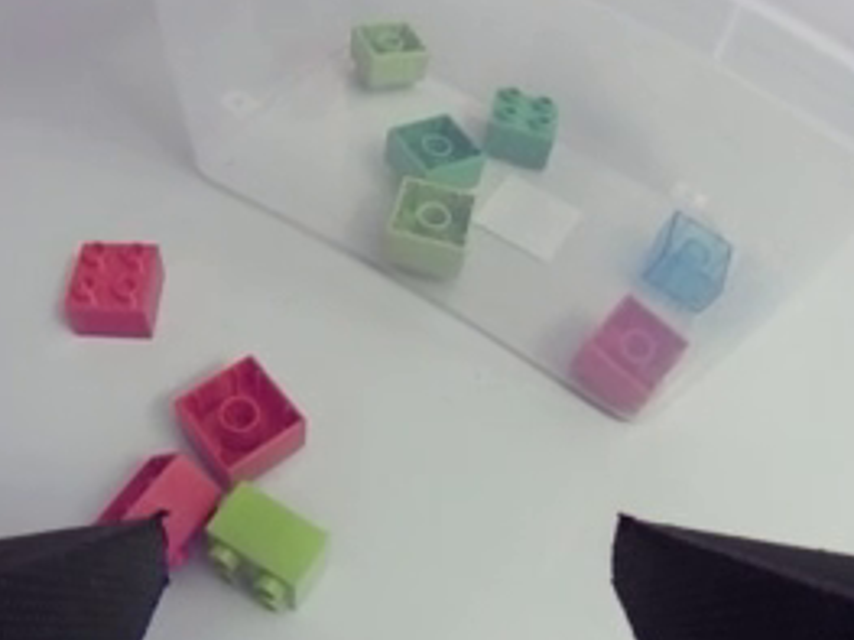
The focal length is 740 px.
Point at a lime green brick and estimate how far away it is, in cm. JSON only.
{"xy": [267, 547], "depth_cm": 20.2}
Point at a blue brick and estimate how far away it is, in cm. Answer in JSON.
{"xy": [693, 251], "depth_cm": 19.1}
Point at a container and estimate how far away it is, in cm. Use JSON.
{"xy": [576, 60], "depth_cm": 16.2}
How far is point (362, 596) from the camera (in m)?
0.228
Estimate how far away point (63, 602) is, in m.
0.073
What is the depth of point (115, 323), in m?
0.262
